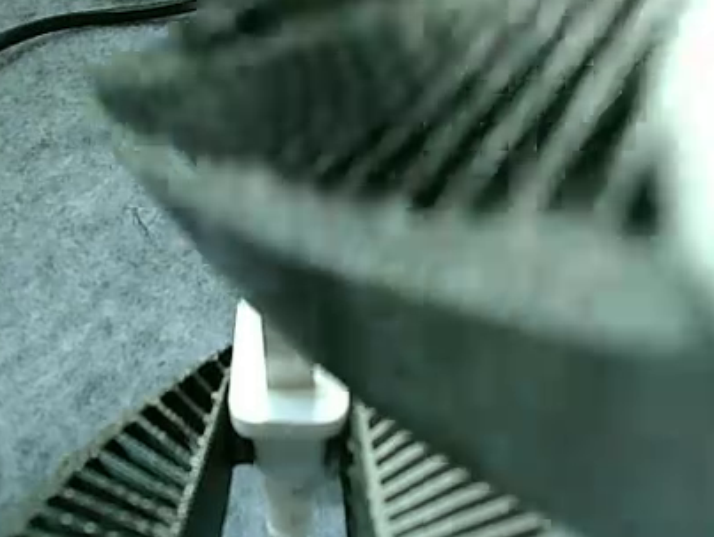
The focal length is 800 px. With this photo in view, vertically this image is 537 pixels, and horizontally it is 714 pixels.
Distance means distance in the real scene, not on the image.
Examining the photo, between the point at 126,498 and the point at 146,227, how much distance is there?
0.415 ft

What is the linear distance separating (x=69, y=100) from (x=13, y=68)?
0.094ft

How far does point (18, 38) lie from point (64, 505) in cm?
21.2

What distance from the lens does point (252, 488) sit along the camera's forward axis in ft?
0.55

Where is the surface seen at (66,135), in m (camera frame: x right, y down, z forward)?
(-0.086, -0.039, 0.232)

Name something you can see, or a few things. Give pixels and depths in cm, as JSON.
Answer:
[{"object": "plug", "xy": [273, 413], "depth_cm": 10.6}]

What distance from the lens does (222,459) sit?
112 millimetres

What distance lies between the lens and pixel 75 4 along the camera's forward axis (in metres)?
0.27

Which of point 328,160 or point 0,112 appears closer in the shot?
point 328,160

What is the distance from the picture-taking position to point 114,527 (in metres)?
0.09

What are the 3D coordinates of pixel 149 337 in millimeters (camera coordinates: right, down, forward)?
(-49, 16, 189)

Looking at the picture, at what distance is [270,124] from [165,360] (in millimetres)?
131

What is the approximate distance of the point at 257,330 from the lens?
11.8 centimetres

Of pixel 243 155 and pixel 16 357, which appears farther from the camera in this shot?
pixel 16 357

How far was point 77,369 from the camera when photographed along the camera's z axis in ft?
0.61

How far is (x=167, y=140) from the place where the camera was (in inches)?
2.86

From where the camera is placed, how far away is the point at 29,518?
0.09 metres
